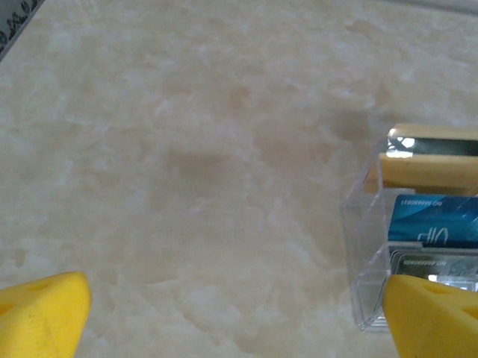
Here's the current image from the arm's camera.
[request] How far should I advance the hand so its fingertips are level with the blue card? Tell me briefly.
[reply] Close to 9.1 cm.
[request] What is the lateral distance, with direction, from the gripper tips to the blue card? Tell me briefly.
[reply] Close to 12.9 cm to the right.
